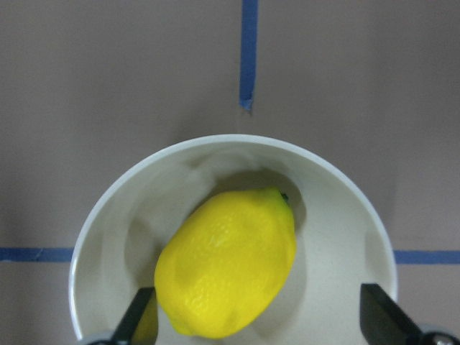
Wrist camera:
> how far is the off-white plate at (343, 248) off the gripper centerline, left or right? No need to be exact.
Close to 5 cm right.
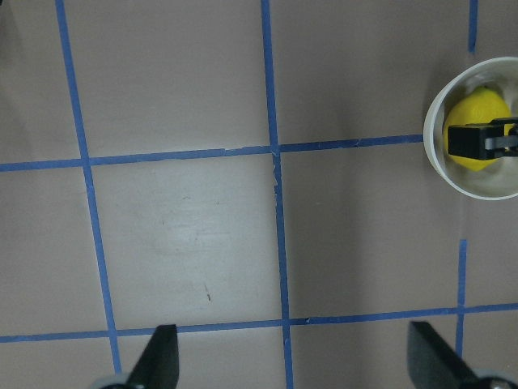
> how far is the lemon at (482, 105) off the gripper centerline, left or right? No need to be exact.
Close to 23 cm right.
